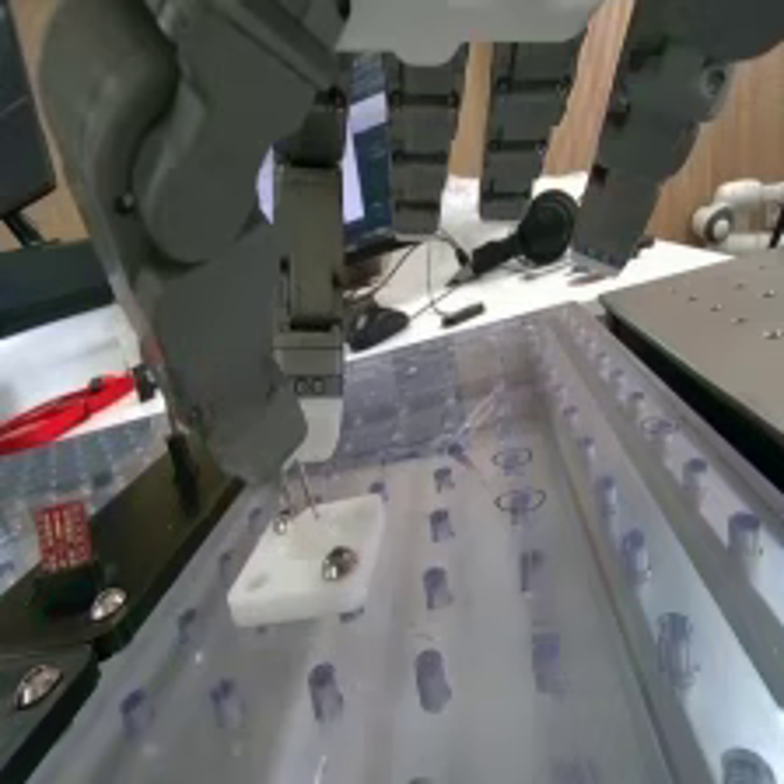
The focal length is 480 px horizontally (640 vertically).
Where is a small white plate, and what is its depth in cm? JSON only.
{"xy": [302, 593], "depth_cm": 12.9}
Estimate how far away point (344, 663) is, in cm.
11.4
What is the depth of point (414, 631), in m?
0.12
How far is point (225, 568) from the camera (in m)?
0.16
